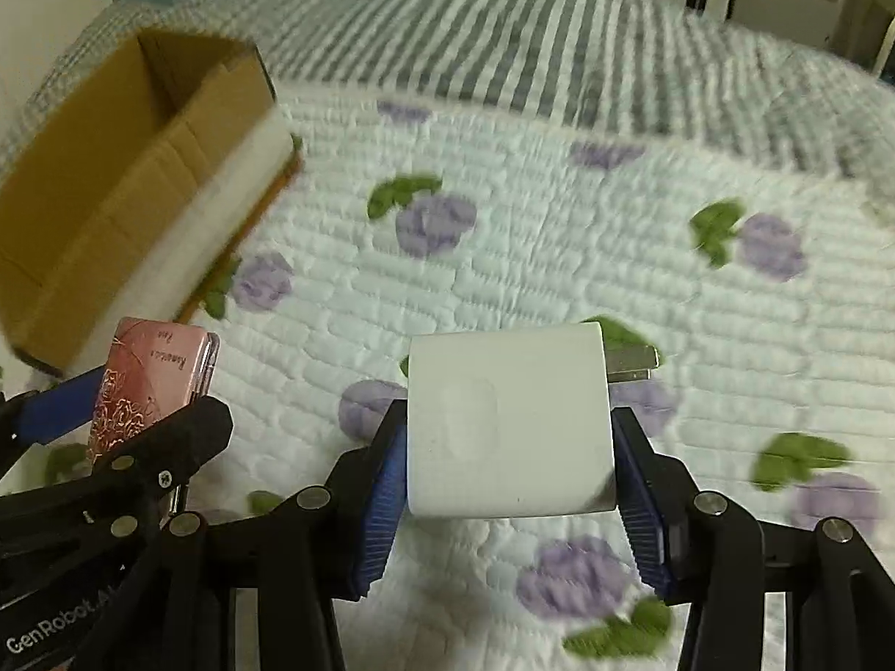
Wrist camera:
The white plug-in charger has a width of 0.046 m.
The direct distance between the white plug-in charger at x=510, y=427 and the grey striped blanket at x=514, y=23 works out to 0.338 m.
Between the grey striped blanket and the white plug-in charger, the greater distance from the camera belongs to the grey striped blanket.
